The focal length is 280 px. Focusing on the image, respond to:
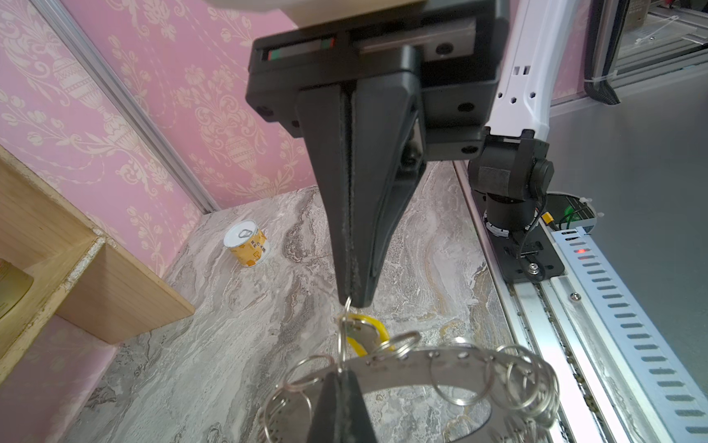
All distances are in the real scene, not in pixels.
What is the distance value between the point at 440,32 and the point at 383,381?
0.127 metres

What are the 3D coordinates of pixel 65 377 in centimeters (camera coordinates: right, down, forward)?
(-52.6, 26.7, 47.4)

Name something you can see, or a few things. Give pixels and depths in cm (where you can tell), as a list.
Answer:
- yellow-tagged key [371,326]: 12.2 cm
- keyring [420,360]

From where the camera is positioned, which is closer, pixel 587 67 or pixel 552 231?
pixel 552 231

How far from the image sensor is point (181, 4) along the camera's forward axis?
549mm

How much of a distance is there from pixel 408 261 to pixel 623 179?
33.9cm

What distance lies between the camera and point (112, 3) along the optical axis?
1.806 feet

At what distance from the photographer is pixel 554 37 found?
310 millimetres

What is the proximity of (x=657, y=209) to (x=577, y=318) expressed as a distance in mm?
199

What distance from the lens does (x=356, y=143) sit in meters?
0.100

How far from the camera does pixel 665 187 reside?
0.406 meters

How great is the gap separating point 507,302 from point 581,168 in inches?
10.76

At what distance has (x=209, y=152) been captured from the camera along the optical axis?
760 millimetres

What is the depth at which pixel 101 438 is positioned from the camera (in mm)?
410

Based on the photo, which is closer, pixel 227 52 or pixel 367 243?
pixel 367 243

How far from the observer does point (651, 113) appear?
51.1cm

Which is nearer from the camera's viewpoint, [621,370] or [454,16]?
[454,16]

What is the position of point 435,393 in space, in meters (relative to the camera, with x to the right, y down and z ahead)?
(0.092, 0.184, 0.318)
